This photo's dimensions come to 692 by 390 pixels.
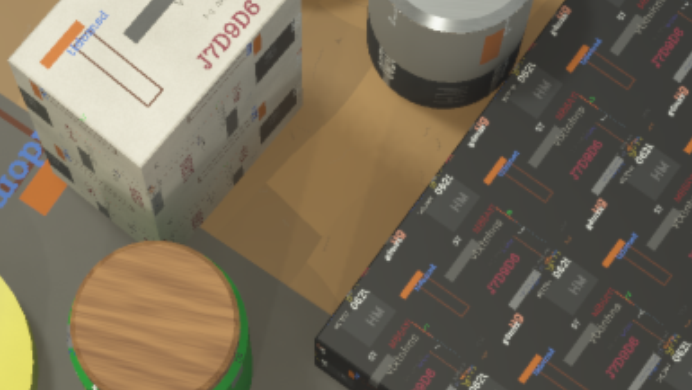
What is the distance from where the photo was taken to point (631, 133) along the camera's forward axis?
1072 mm

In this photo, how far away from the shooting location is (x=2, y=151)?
1.135 metres

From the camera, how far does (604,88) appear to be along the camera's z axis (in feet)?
3.531

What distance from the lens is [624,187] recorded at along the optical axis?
1067 mm

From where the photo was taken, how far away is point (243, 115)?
3.435 ft

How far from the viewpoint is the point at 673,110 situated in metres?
1.075

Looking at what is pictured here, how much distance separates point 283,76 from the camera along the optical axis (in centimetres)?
106.0
